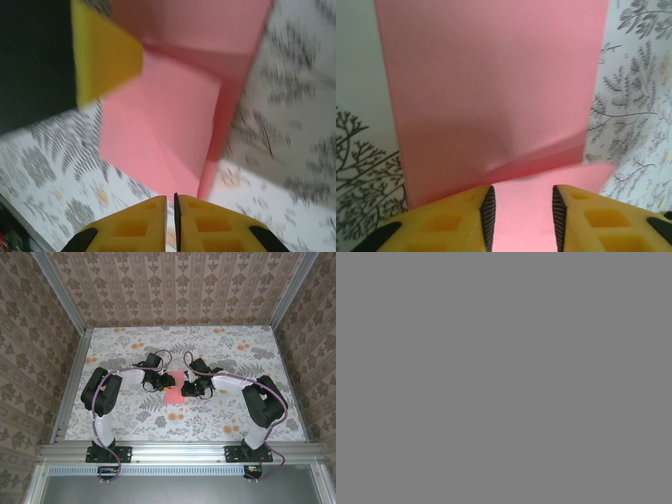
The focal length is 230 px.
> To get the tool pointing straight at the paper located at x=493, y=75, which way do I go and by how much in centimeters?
left by 1.1 centimeters; up by 4.7 centimeters
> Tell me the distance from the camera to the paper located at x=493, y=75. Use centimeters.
about 8.4 centimeters
